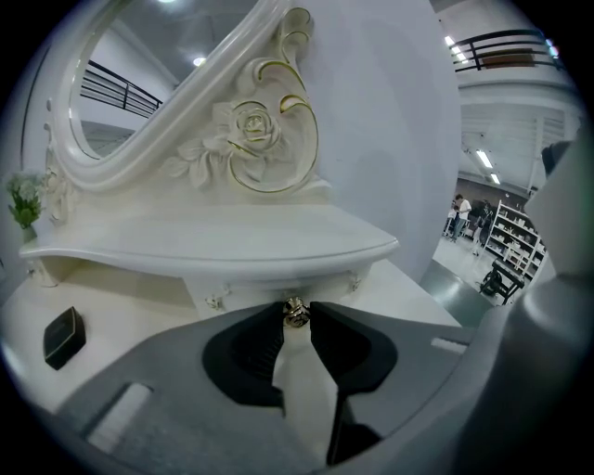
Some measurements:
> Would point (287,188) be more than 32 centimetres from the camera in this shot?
no
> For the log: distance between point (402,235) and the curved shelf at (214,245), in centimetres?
43.2 centimetres
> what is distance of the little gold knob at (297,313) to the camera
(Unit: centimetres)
9.6 centimetres
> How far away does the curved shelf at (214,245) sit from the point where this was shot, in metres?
0.082 metres
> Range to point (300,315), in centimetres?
9.6 centimetres
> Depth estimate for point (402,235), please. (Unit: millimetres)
337 millimetres
